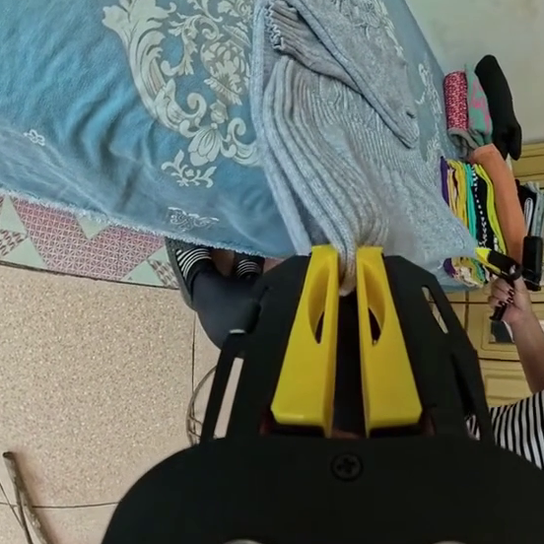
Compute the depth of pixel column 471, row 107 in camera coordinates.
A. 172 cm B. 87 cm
B
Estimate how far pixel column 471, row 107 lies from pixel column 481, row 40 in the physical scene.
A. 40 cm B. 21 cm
A
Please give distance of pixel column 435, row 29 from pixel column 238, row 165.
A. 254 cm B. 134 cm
B
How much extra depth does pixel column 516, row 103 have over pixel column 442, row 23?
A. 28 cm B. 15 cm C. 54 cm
A
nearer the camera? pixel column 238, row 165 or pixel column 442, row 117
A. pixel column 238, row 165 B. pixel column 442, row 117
A
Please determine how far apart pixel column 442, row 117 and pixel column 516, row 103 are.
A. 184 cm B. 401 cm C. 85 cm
C
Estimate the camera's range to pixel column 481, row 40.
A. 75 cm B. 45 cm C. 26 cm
A
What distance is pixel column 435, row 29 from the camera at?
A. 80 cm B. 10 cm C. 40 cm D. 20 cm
A
